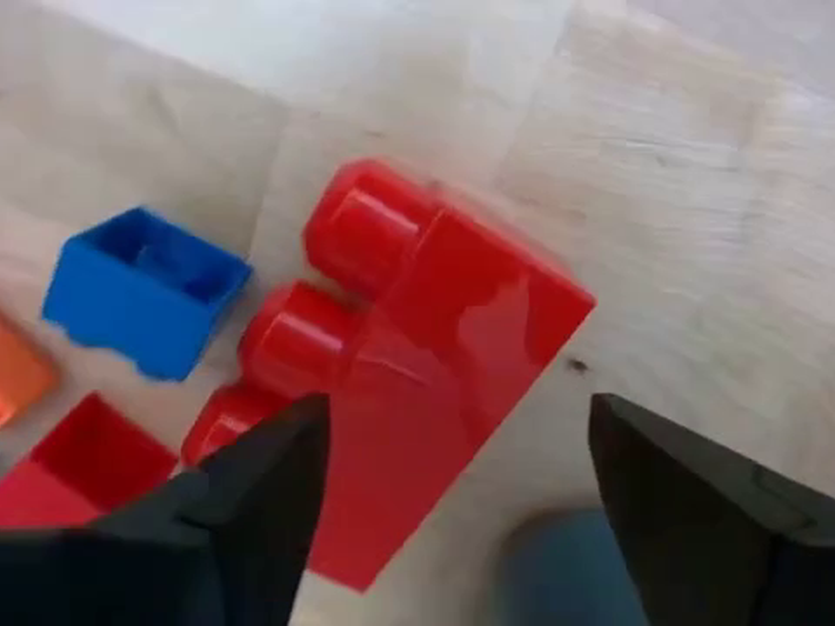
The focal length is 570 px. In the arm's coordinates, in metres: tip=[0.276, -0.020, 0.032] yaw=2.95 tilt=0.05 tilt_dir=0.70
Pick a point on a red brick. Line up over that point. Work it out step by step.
Red brick: at (430, 357)
Going straight down, the gripper lands at: (458, 383)
Gap right in the picture ≈ -0.006 m
Gap up in the picture ≈ 0.006 m
Picture right, in the arm's axes = (cos(yaw), sin(yaw)) = (cos(2.95), sin(2.95)) = (-0.982, 0.190)
Picture up, in the arm's axes = (-sin(yaw), cos(yaw)) = (-0.190, -0.982)
Move = gap right * picture right + gap up * picture up = -0.006 * (-0.982, 0.190) + 0.006 * (-0.190, -0.982) = (0.005, -0.007) m
New position = tip + move = (0.276, -0.020) + (0.005, -0.007) = (0.281, -0.027) m
Distance to move = sqrt(0.005^2 + (-0.007)^2) = 0.009 m
Lined up before moving (within 0.02 m)? 0.009 < 0.02, so yes
